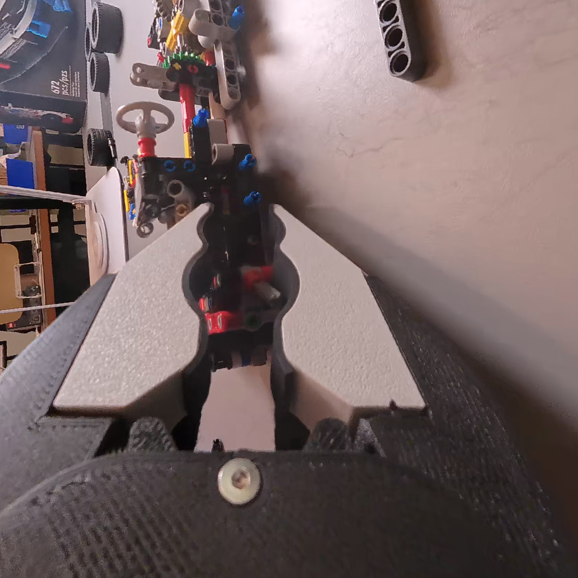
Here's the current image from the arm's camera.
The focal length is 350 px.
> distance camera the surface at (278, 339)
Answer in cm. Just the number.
8.0
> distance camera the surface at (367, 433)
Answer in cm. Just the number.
6.8
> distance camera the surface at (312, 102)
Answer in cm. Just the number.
13.4
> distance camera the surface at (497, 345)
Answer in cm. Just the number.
10.3
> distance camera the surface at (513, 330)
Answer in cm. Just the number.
9.9
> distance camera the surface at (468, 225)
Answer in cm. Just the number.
10.2
